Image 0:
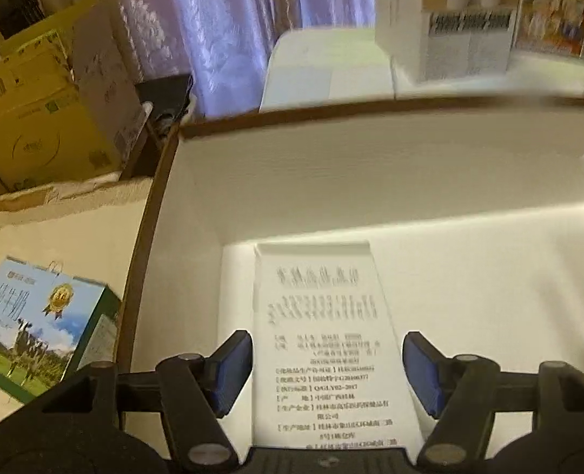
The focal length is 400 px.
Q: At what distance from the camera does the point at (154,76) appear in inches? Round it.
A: 60in
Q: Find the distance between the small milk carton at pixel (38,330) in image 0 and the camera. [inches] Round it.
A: 19in
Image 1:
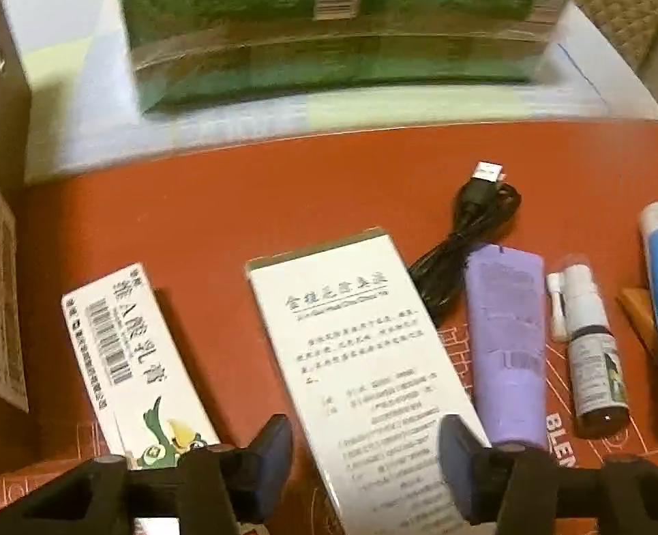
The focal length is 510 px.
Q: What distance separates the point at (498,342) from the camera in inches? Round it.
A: 8in
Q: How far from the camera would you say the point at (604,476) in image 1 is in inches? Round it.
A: 3in
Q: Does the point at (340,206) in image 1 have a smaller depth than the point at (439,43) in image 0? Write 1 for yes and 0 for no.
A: 1
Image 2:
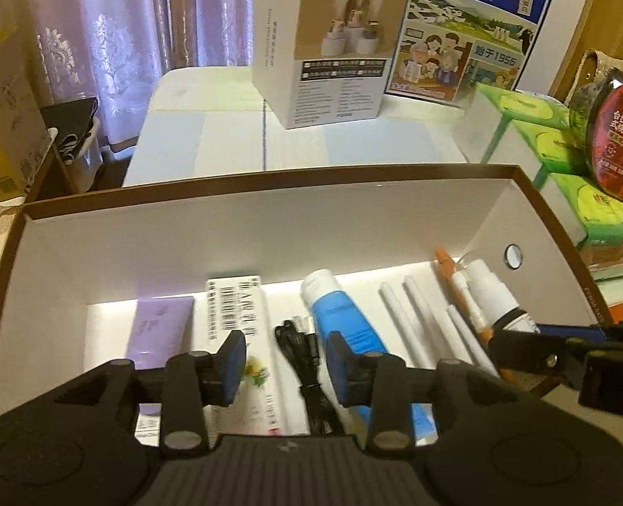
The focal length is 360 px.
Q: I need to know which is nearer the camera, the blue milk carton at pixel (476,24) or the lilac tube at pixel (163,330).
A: The lilac tube
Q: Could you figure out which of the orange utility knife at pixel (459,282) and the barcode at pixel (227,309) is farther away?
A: The barcode
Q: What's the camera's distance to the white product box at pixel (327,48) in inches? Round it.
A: 13in
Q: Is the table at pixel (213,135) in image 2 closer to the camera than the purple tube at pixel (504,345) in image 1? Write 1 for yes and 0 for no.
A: 0
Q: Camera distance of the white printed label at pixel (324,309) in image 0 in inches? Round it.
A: 6in
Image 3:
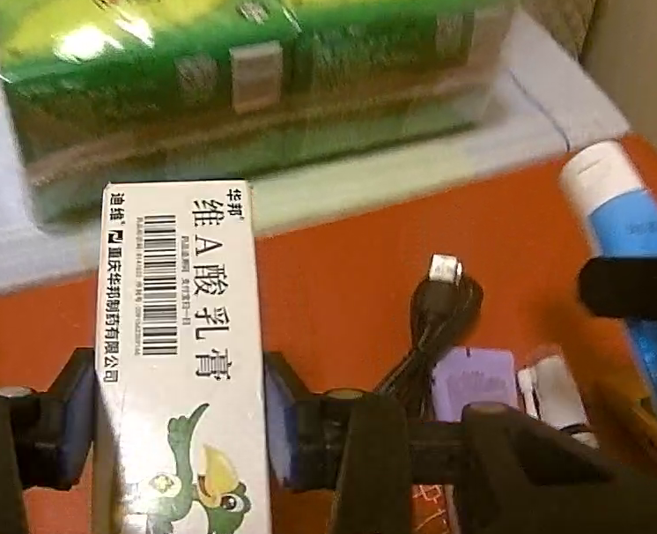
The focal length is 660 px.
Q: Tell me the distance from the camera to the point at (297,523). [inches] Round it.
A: 10in
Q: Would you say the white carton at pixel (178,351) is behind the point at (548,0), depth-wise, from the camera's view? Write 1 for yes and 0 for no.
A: 0
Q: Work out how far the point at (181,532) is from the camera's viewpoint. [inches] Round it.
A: 5in
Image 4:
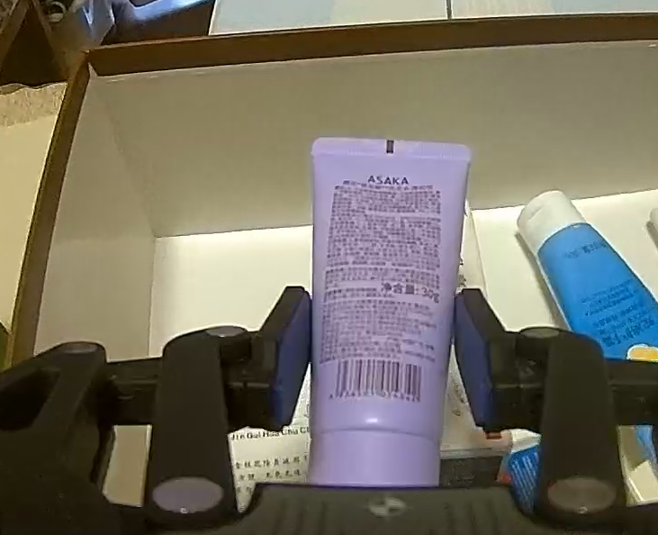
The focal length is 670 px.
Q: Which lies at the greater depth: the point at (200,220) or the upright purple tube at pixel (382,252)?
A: The point at (200,220)
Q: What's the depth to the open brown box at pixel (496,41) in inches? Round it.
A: 9in
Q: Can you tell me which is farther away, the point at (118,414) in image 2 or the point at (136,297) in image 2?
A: The point at (136,297) in image 2
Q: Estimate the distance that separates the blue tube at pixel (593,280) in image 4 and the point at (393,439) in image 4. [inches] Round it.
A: 6in
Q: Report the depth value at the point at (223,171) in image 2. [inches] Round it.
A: 14in
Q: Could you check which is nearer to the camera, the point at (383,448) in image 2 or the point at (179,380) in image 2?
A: The point at (383,448) in image 2
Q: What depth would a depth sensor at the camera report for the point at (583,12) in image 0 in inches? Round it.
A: 15in
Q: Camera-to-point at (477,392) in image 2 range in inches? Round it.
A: 3in
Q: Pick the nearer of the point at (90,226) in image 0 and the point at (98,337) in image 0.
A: The point at (98,337) in image 0
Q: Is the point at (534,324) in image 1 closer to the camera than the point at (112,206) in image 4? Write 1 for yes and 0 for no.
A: 1
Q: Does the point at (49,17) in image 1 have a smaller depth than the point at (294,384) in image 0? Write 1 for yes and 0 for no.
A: 0
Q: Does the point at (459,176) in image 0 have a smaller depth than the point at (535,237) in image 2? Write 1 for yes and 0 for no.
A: 0
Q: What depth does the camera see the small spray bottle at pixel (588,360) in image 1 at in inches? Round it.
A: 8in
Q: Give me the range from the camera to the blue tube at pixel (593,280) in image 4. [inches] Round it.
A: 11in
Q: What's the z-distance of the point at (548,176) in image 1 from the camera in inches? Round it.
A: 11in
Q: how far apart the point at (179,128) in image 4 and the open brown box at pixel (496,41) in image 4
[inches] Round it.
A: 5in
